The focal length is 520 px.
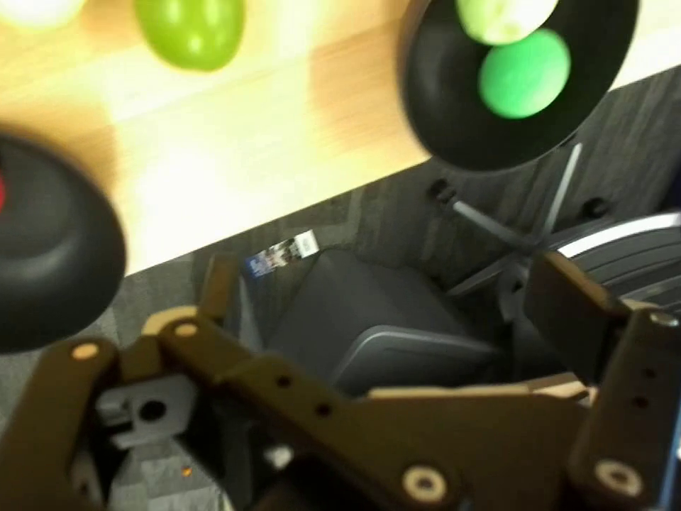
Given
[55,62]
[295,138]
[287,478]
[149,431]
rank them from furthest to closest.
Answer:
[295,138] → [55,62] → [149,431] → [287,478]

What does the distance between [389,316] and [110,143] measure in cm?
85.3

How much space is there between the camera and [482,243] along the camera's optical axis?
149.4cm

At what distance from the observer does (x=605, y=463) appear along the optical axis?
0.238ft

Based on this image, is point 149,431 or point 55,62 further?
point 55,62

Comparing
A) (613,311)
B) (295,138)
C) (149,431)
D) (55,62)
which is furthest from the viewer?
(295,138)

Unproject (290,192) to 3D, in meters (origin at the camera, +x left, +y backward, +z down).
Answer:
(0.041, -0.421, -0.051)

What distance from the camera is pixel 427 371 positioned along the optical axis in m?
1.197

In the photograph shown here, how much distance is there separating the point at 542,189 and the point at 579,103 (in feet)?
3.714

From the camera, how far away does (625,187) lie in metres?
1.597

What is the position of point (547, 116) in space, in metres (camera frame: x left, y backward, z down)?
(-0.158, -0.411, -0.107)

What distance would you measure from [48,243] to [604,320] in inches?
15.02

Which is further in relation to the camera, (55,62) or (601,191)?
(601,191)

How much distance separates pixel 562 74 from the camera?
0.372 m

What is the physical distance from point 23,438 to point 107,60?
1.029 ft

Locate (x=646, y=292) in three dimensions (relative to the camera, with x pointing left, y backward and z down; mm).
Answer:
(-637, -1133, 77)

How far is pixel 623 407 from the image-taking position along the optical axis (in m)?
0.083

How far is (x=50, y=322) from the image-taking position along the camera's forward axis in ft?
1.224

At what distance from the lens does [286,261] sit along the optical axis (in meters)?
1.342

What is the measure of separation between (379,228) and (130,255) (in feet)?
3.324

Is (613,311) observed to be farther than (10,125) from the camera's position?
No

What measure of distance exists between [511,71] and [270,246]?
99.3 centimetres

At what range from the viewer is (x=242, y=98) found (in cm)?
36.8
